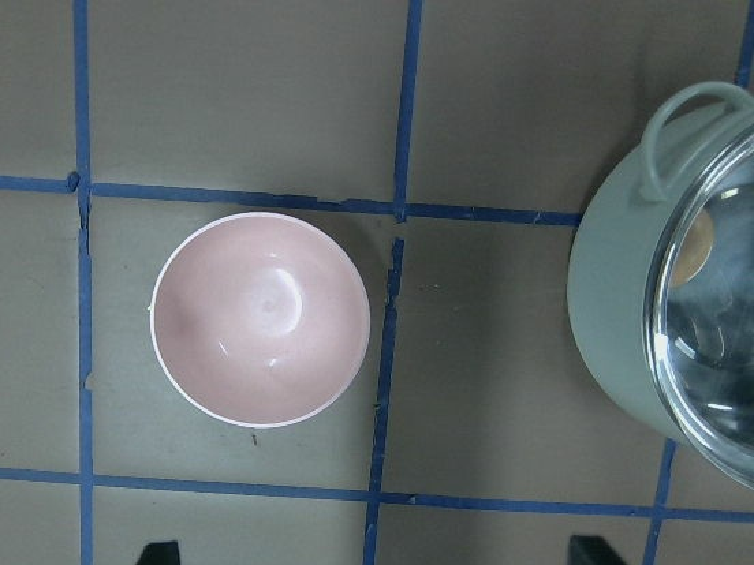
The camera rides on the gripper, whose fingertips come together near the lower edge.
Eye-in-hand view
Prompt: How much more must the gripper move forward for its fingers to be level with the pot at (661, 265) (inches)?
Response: 8.1 inches.

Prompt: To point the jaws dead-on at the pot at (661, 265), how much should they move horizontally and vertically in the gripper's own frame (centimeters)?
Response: Move 17.8 centimeters right and 7.1 centimeters up.

